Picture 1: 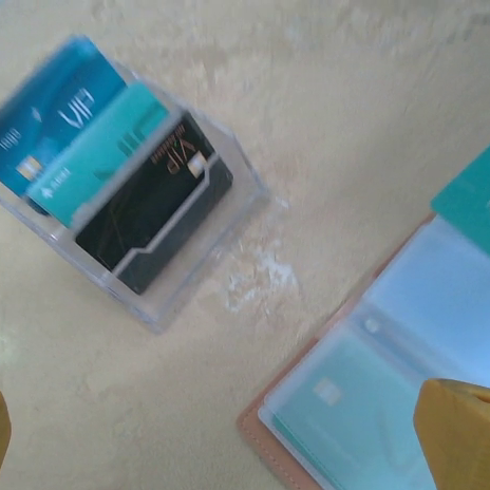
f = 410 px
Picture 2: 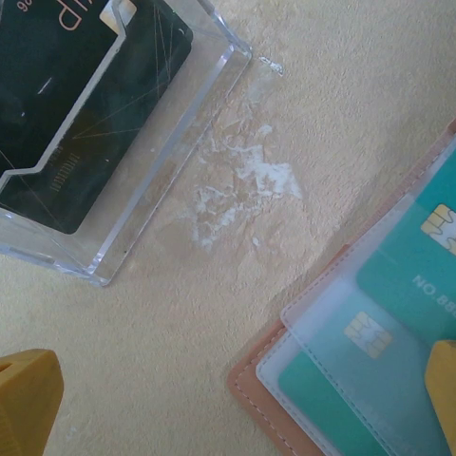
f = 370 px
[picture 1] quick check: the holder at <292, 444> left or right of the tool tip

Right.

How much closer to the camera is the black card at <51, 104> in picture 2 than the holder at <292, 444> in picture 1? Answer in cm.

6.7 centimetres.

